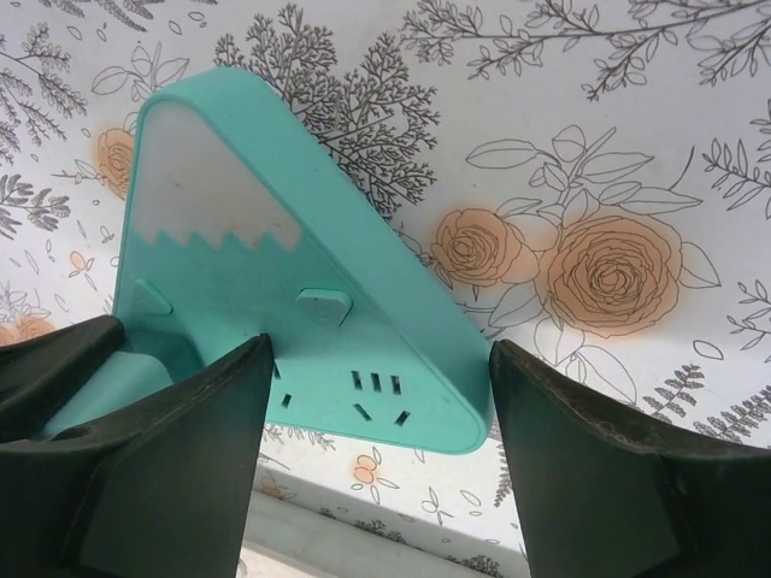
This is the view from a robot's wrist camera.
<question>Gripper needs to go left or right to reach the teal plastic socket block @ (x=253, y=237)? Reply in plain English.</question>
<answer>To center on the teal plastic socket block @ (x=253, y=237), the arm must translate left.</answer>
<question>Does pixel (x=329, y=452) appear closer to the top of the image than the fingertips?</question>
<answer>No.</answer>
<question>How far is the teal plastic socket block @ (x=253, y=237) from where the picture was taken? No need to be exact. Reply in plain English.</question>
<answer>The camera sees the teal plastic socket block @ (x=253, y=237) at a depth of 12 cm.</answer>
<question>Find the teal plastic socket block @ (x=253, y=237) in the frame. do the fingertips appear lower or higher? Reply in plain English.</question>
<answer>The fingertips are lower in the frame.</answer>
